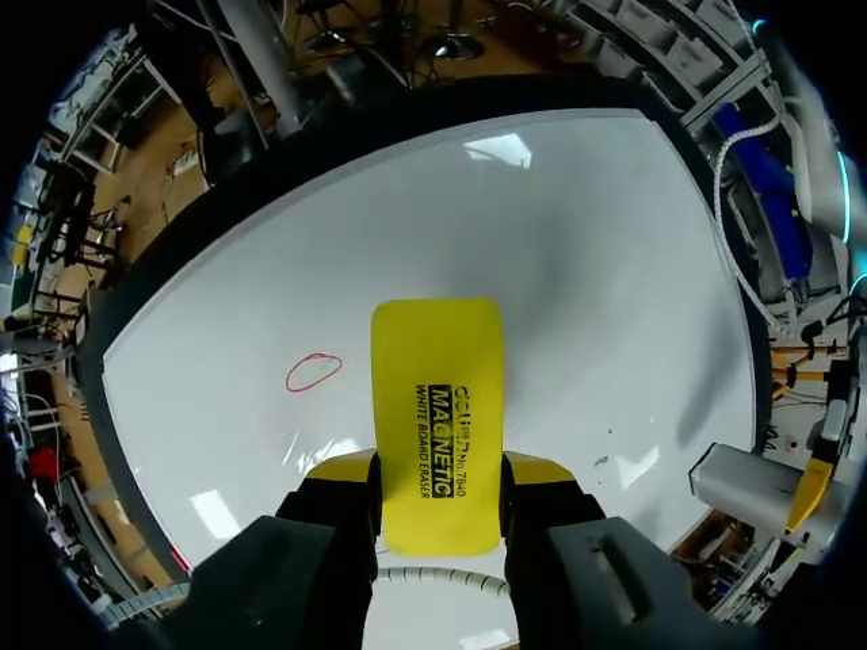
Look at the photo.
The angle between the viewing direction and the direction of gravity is 4°.
